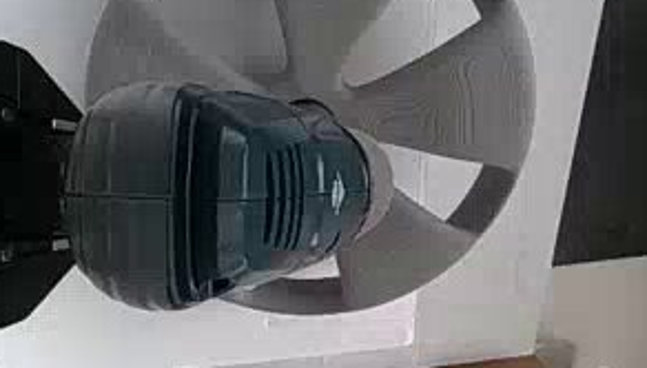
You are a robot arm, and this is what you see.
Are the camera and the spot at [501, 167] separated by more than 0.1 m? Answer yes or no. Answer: yes
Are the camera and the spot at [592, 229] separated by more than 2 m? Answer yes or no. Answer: no
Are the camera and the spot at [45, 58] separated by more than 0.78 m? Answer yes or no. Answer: no
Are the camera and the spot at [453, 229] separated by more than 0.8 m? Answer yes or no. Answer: no
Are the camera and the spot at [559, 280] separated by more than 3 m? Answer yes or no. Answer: no
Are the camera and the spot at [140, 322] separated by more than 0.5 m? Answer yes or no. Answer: no
